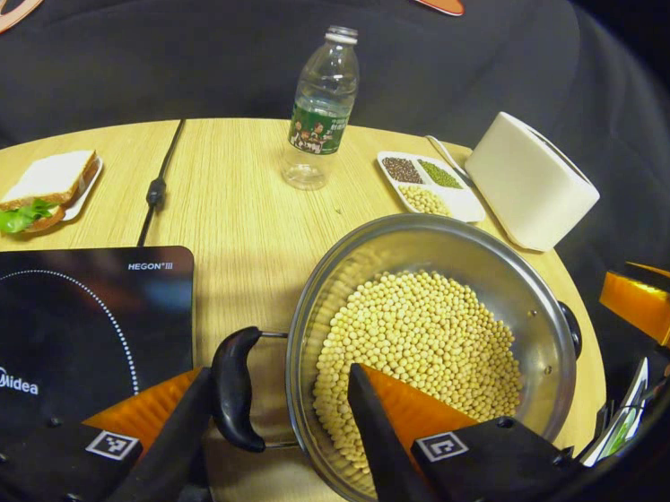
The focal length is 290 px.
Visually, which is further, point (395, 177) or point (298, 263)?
point (395, 177)

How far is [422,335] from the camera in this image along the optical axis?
0.240m

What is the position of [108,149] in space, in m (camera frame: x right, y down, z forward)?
(-0.334, -0.183, 0.305)

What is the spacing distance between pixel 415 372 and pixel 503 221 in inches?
13.11

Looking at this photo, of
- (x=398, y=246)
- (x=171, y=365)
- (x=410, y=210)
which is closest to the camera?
(x=171, y=365)

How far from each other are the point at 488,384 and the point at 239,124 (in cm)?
54.8

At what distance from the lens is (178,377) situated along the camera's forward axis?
4.49 inches

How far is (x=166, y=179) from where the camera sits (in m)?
0.300

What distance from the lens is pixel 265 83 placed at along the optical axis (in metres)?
0.428

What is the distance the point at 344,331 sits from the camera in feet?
0.724

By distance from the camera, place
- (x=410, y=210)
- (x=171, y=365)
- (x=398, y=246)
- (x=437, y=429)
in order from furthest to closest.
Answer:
1. (x=410, y=210)
2. (x=398, y=246)
3. (x=171, y=365)
4. (x=437, y=429)

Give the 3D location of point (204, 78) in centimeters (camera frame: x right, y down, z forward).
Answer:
(-21.4, -35.5, 37.9)

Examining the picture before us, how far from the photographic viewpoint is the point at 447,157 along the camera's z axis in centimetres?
53.8

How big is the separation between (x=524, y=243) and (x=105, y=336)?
0.525m

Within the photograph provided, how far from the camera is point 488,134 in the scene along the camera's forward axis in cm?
43.5

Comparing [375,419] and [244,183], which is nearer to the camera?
[375,419]

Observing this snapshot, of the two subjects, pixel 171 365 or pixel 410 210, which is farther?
pixel 410 210

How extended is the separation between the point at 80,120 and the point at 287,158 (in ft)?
1.476

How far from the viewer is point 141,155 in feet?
1.031

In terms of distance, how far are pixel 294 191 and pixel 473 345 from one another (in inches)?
11.34

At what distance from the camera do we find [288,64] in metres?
0.402

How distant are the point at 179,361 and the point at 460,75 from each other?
0.680 m

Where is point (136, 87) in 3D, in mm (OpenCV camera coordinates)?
(-334, -343, 335)
